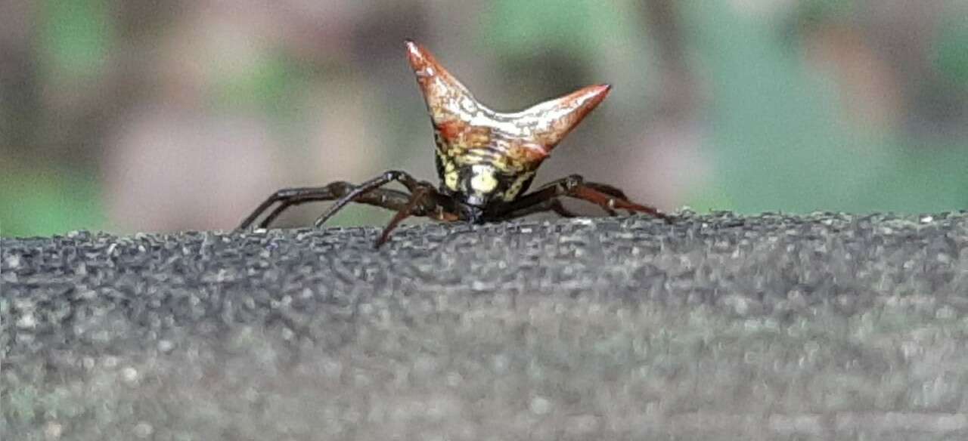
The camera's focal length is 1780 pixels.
From this vantage point, how far off is the spider at pixel column 472, row 161 (metres)? Roughly is fine.
0.06
The spot at pixel column 94, row 56 vs the spot at pixel column 141, row 303: is the first one nearer the camera? Yes or no?
no
What depth would a depth sensor at the camera report for the spot at pixel column 960, row 42 (metres)? Roughly is fine.
0.07
Please tell me the depth of the spot at pixel column 501, row 371 as seen from the camera. Use metres. Roughly is fine.
0.04
how far is it the spot at pixel column 501, row 371 to the spot at pixel column 960, row 42
Use metres. Roughly is fine.
0.04
Distance of the spot at pixel column 94, row 56 relative to the spider at pixel column 472, row 161 (metres)? Roughly is fine.
0.02
